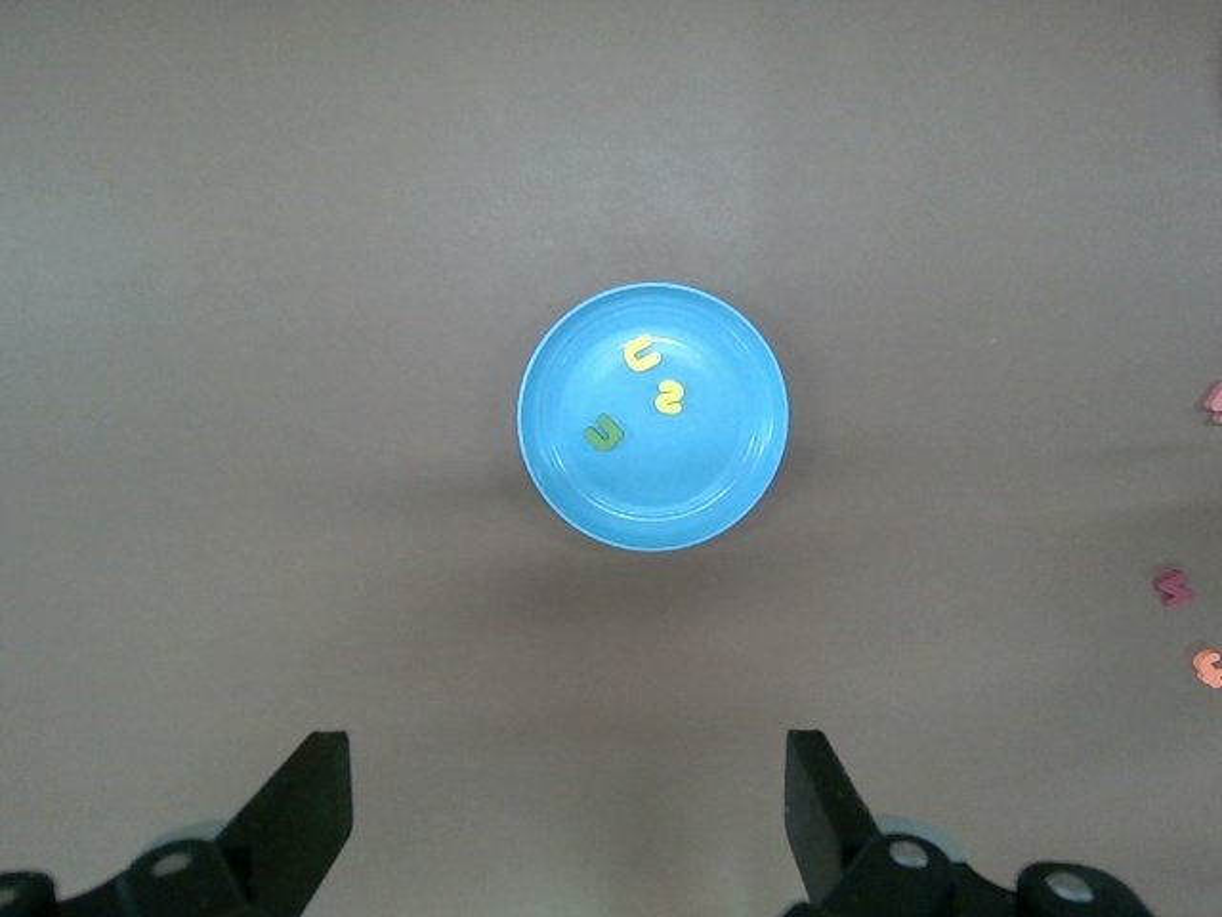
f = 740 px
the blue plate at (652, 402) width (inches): 7.7
